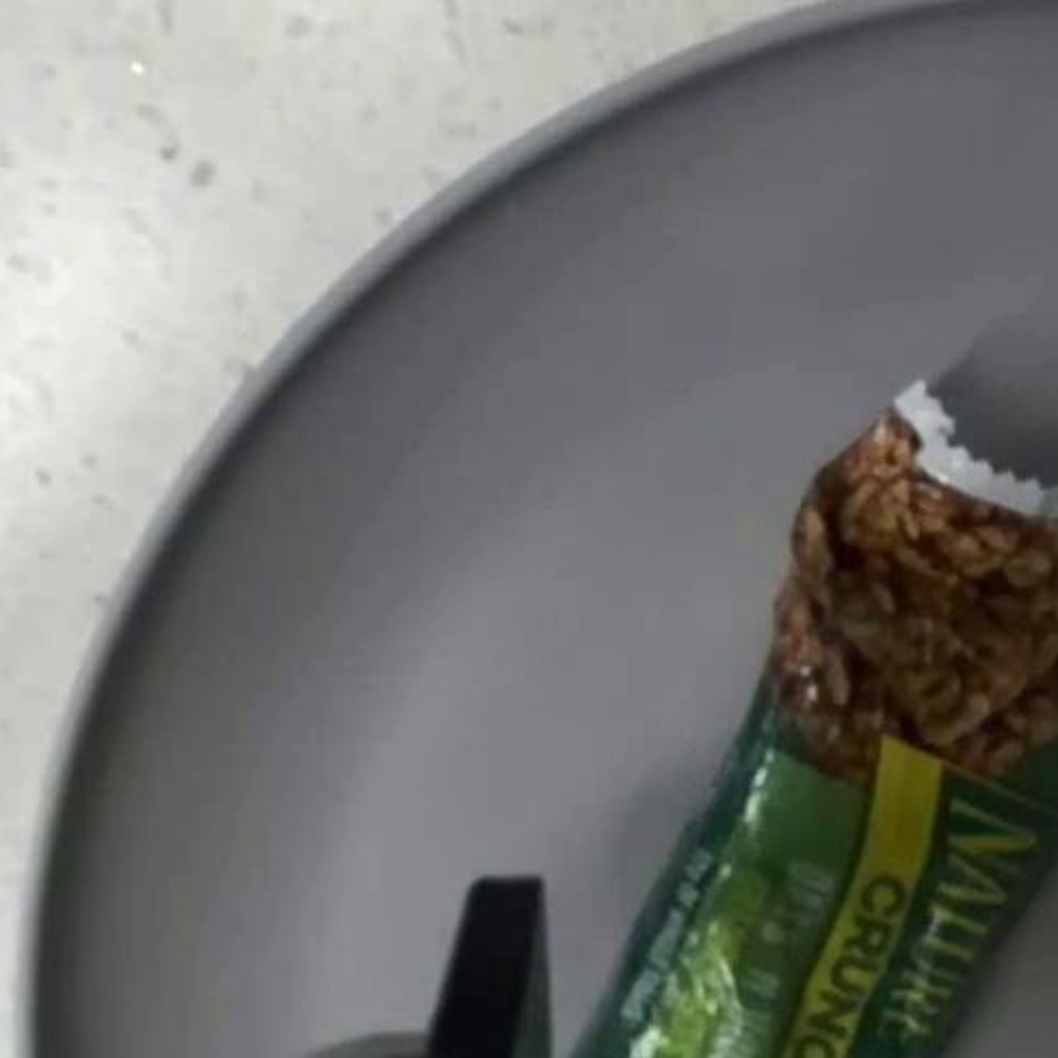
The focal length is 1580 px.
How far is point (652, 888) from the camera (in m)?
0.208
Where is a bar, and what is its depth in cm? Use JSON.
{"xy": [834, 924], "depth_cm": 18.3}
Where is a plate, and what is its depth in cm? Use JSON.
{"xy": [362, 686], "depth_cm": 19.9}
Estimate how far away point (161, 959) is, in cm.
20.0
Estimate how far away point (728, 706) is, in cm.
20.3
